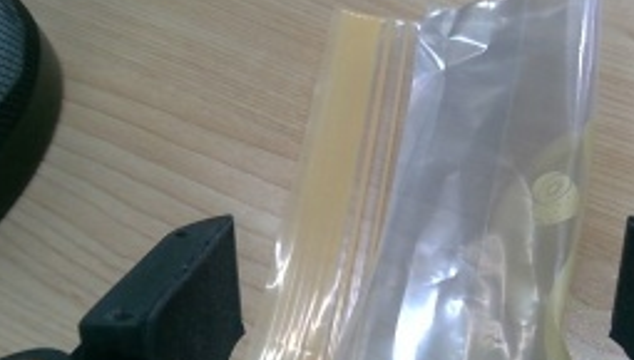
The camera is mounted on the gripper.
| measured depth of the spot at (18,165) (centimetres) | 21.4 |
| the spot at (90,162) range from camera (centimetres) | 21.6 |
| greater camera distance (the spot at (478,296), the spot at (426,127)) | spot at (426,127) |
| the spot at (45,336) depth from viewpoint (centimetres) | 17.4 |
